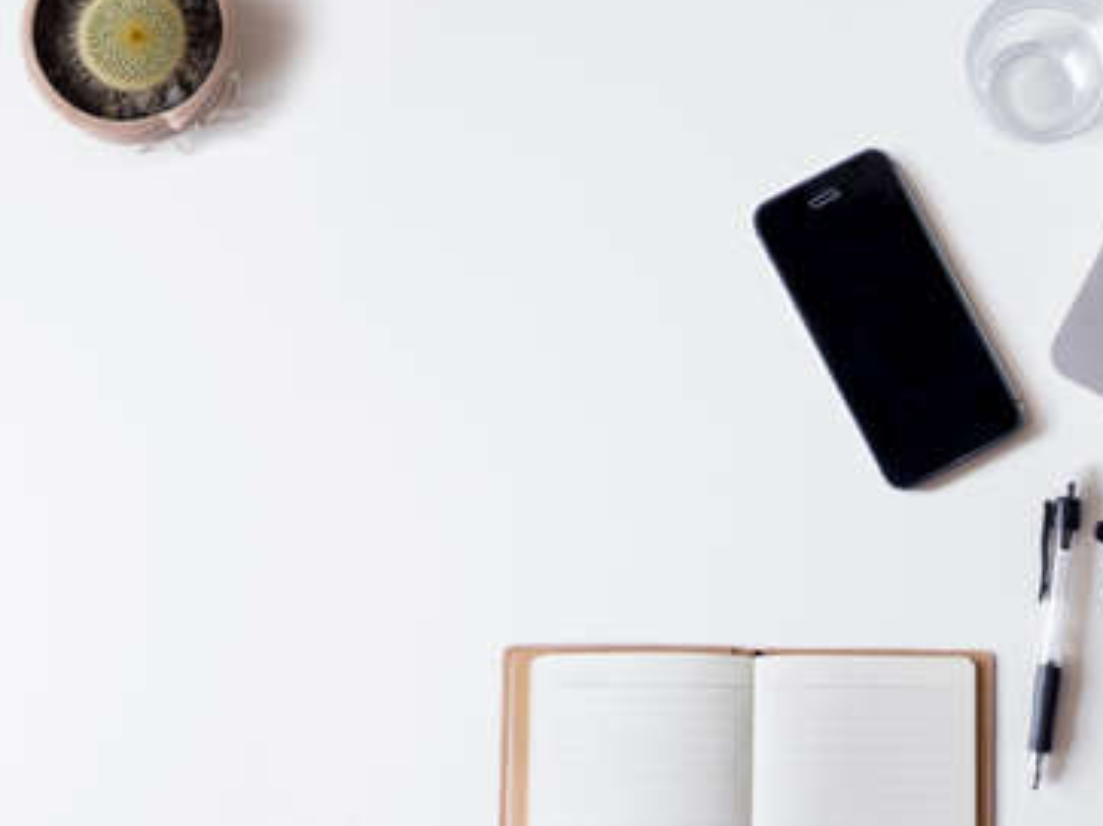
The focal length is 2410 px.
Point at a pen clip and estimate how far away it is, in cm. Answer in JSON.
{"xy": [1058, 525], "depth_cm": 108.1}
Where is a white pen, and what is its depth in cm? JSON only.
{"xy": [1052, 623], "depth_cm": 108.3}
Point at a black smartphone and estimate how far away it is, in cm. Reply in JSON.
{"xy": [888, 318], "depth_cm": 110.7}
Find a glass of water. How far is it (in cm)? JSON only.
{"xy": [1049, 59], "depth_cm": 112.7}
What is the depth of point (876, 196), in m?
1.112
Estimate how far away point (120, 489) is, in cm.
113.5
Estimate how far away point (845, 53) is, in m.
1.123
